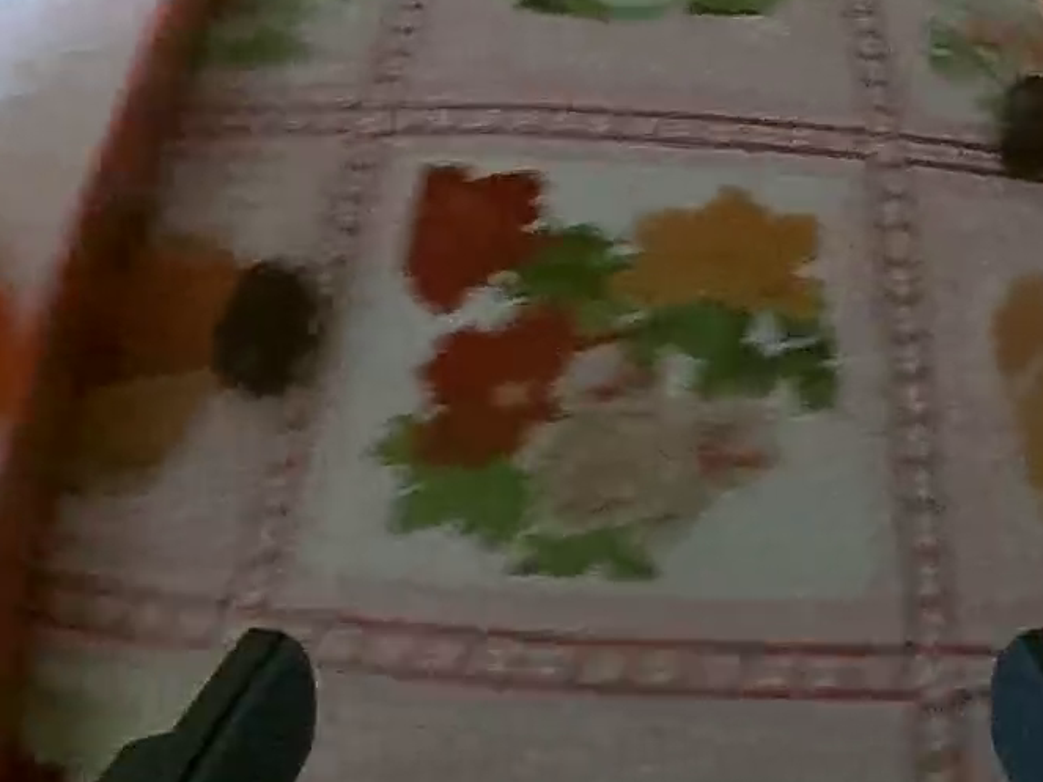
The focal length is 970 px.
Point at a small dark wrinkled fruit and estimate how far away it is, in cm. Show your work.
Pixel: (274, 317)
Edge pixels: (241, 391), (297, 269)
Apparent span = √((297 − 241)² + (391 − 269)²) = 134 px
Actual span ≈ 2.6 cm
Distance = focal length × actual span / apparent span = 970 × 2.6 / 134 = 18.8 cm
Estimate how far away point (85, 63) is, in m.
0.222
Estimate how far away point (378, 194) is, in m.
0.205
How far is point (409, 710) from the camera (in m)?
0.150
